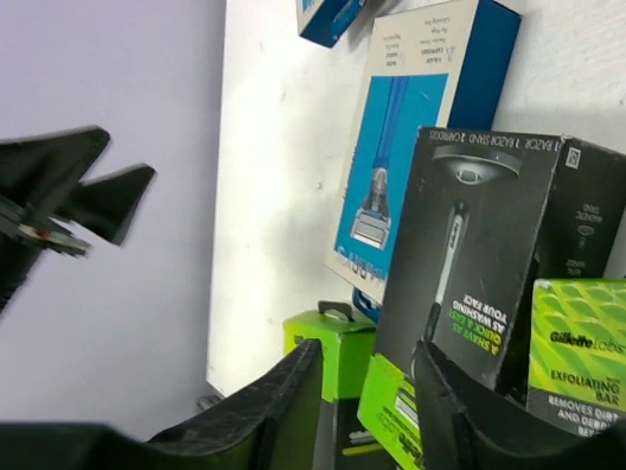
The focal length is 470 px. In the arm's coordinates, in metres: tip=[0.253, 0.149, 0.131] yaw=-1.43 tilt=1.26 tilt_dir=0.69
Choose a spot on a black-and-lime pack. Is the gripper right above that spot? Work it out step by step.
Black-and-lime pack: pixel (506, 210)
Spot straight below the gripper: (523, 338)
Error right in the picture ≈ -0.006 m
Error up in the picture ≈ 0.053 m
Picture right, in the arm's axes = (cos(yaw), sin(yaw)) = (cos(-1.43), sin(-1.43)) = (0.140, -0.990)
Picture up, in the arm's axes = (-sin(yaw), cos(yaw)) = (0.990, 0.140)
Move = error right × picture right + error up × picture up = -0.006 × (0.140, -0.990) + 0.053 × (0.990, 0.140) = (0.052, 0.013) m
New position = tip + move = (0.253, 0.149) + (0.052, 0.013) = (0.305, 0.162) m
Length of the move = √(0.052² + 0.013²) = 0.054 m
Lined up (within 0.02 m)? 0.054 ≥ 0.02, so no
